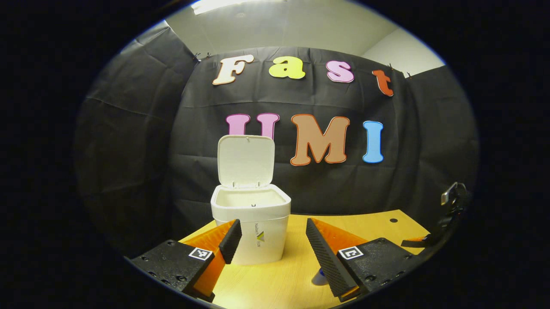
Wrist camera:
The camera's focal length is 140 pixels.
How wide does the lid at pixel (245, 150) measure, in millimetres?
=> 188 mm
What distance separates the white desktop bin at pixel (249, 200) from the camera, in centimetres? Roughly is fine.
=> 45 cm
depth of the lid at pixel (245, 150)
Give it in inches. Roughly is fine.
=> 17 in
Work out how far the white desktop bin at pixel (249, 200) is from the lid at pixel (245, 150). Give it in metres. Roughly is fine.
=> 0.20 m
